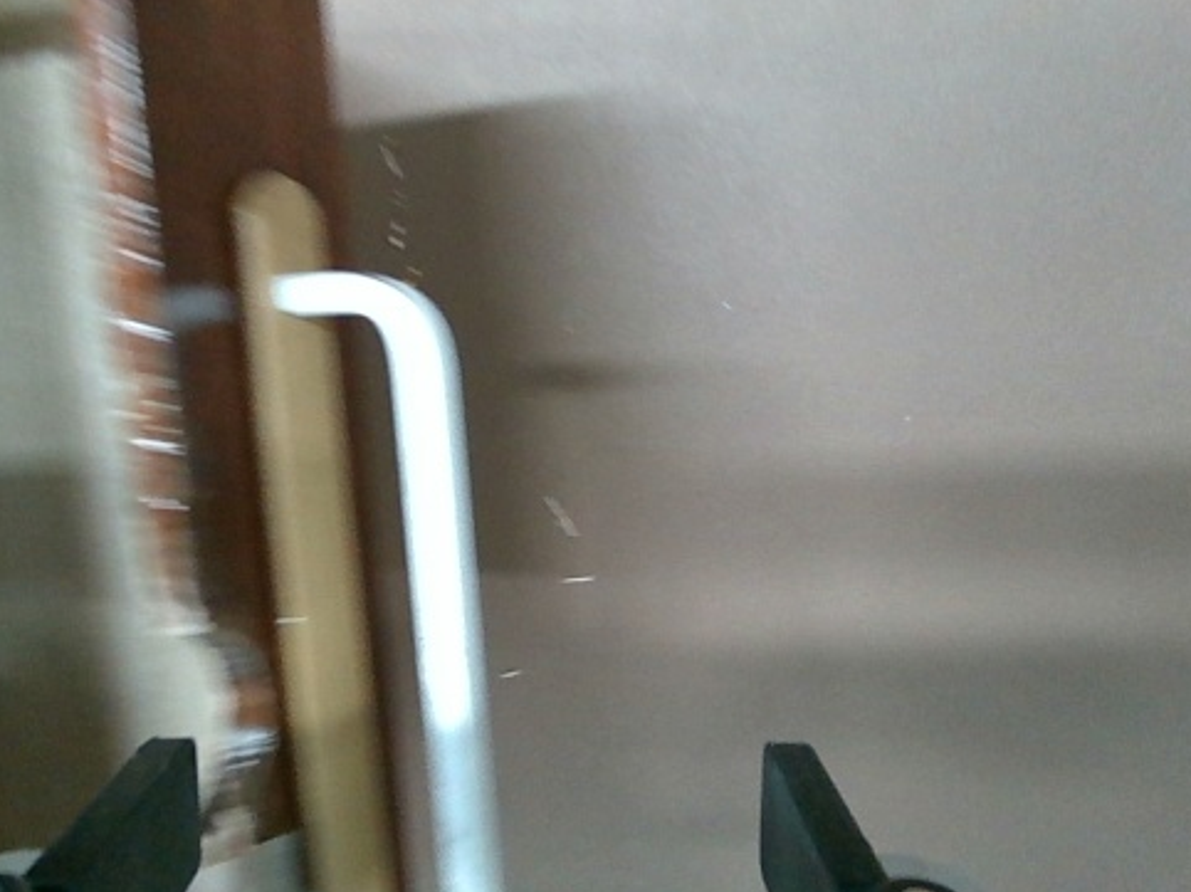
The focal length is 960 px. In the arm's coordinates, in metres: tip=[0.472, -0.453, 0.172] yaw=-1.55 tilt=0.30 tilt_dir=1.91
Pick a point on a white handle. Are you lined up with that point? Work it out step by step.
White handle: pixel (421, 354)
Going straight down, the gripper lands at: (657, 485)
Gap right in the picture ≈ -0.025 m
Gap up in the picture ≈ 0.066 m
Picture right, in the arm's axes = (cos(yaw), sin(yaw)) = (cos(-1.55), sin(-1.55)) = (0.021, -1.000)
Picture up, in the arm's axes = (-sin(yaw), cos(yaw)) = (1.000, 0.021)
Move = gap right × picture right + gap up × picture up = -0.025 × (0.021, -1.000) + 0.066 × (1.000, 0.021) = (0.065, 0.026) m
New position = tip + move = (0.472, -0.453) + (0.065, 0.026) = (0.537, -0.427) m
Distance to move = √(0.065² + 0.026²) = 0.070 m
Lined up (within 0.02 m)? 0.070 ≥ 0.02, so no
